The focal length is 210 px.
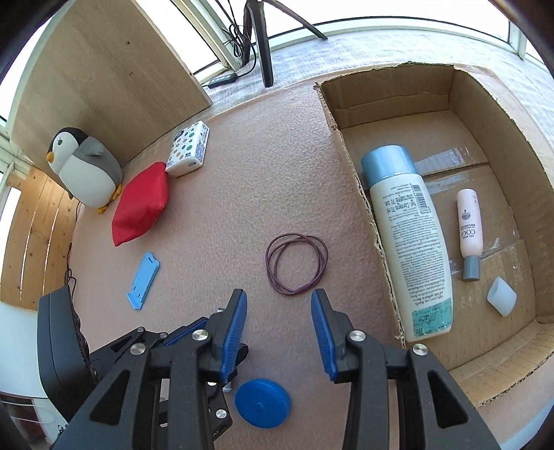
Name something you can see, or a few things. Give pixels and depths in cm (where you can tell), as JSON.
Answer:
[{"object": "pink tube", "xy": [469, 228]}, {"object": "wooden panel", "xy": [104, 69]}, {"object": "plush penguin", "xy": [85, 166]}, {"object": "large white bottle", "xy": [409, 242], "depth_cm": 11.9}, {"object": "open cardboard box", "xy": [350, 166], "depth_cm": 11.5}, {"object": "blue round disc", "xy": [262, 403], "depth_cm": 14.1}]

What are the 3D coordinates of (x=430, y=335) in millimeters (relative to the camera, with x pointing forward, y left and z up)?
(104, -99, -62)

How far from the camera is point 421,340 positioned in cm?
12.1

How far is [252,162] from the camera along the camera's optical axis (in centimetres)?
22.8

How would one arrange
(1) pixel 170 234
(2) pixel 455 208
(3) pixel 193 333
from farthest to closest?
(1) pixel 170 234
(2) pixel 455 208
(3) pixel 193 333

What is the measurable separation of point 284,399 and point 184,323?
0.131 metres

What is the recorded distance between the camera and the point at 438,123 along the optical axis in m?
0.153

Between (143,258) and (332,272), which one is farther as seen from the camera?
(143,258)

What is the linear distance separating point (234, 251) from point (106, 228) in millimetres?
347

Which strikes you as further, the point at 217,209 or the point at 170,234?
the point at 170,234

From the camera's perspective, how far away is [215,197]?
234 mm

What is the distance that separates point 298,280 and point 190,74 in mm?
356

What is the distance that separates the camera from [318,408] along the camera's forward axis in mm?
137

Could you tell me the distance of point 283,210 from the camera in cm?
19.7

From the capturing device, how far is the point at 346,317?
0.304ft

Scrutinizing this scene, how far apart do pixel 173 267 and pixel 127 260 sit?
0.400ft

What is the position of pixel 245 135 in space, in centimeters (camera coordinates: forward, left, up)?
(24.7, 4.2, 13.4)

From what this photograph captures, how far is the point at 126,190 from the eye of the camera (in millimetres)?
259
